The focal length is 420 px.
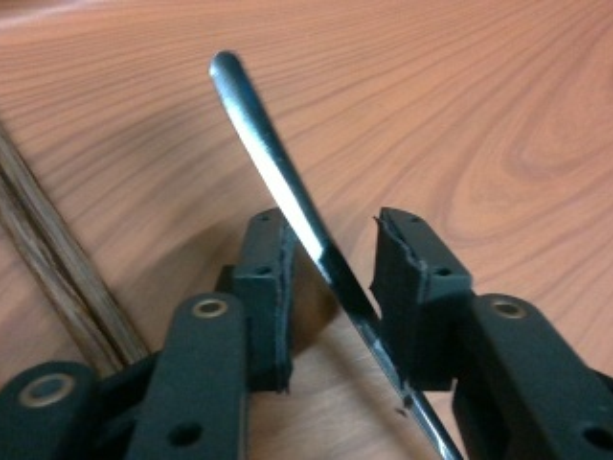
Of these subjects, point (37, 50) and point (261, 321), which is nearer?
point (261, 321)

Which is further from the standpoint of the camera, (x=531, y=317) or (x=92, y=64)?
(x=92, y=64)

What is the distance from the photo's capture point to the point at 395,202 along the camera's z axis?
133 millimetres

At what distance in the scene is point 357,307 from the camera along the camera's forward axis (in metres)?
0.086

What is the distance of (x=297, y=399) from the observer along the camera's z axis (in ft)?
0.341

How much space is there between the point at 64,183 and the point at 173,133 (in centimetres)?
3.1

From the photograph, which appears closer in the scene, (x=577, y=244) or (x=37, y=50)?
(x=37, y=50)

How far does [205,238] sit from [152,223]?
0.046 feet

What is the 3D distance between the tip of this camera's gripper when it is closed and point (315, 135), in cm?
4.1

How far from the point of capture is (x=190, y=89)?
0.120 meters

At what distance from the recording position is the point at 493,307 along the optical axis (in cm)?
6.9

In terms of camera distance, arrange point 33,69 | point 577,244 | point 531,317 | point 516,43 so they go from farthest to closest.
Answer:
point 516,43 > point 577,244 > point 33,69 > point 531,317

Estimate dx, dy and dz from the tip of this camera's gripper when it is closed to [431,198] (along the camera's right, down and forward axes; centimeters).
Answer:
(3.5, -1.8, 2.5)

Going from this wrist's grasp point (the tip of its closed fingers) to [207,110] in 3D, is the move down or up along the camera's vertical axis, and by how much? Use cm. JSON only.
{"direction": "up", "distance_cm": 4.2}

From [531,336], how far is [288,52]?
0.112 metres

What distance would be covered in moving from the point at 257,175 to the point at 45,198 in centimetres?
5.4

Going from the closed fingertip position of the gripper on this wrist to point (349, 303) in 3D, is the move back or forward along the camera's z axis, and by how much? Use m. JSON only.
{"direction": "back", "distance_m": 0.028}

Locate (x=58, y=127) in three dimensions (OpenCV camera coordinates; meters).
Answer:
(-0.064, -0.026, 0.104)

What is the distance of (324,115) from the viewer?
0.439ft

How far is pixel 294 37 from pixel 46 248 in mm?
100

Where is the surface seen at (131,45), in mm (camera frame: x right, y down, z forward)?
(-51, -53, 118)

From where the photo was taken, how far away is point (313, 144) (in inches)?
5.08

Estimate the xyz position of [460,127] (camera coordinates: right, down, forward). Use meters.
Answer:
(0.056, -0.038, 0.154)

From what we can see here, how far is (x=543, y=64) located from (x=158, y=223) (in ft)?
0.578

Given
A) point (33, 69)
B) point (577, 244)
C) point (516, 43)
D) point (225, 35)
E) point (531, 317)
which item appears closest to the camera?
point (531, 317)

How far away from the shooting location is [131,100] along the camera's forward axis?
0.113 metres

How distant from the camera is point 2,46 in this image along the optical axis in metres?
0.105
